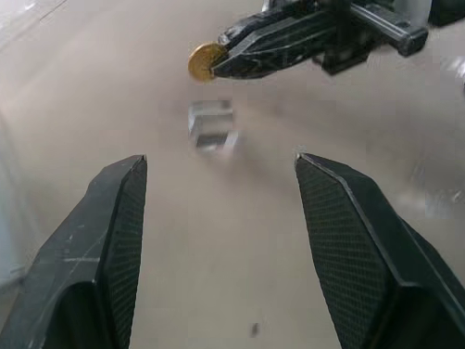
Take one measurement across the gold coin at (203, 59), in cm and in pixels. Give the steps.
Real span: about 1.6 cm
Endpoints: (191, 53), (213, 64)
Span in pixels = sqrt((213 - 191)^2 + (64 - 53)^2) = 25 px
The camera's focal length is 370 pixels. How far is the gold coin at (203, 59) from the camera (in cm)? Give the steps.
Distance = focal length * real span / span in pixels = 370 * 1.6 / 25 = 23.7 cm
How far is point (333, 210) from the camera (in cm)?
7.9
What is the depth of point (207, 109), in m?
0.250
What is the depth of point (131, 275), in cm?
7.4
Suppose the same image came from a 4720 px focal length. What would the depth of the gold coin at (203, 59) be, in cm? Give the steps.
Distance = focal length * real span / span in pixels = 4720 * 1.6 / 25 = 302.1 cm
